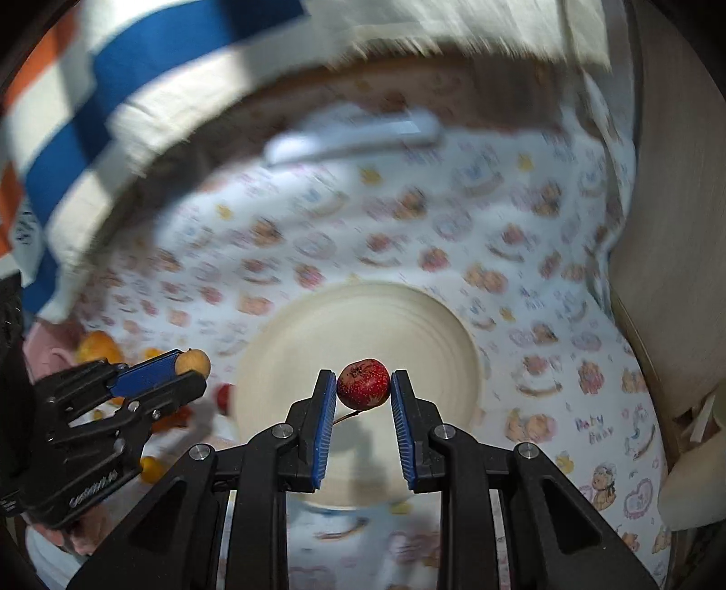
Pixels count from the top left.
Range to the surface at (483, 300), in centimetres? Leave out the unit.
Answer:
27.0
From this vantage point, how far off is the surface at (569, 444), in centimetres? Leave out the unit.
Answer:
15.0
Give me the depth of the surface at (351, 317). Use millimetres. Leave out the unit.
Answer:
258
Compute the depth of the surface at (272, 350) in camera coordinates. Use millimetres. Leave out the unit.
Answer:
247
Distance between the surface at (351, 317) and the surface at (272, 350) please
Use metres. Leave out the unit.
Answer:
0.081
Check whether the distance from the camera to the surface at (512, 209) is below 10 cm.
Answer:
Nope
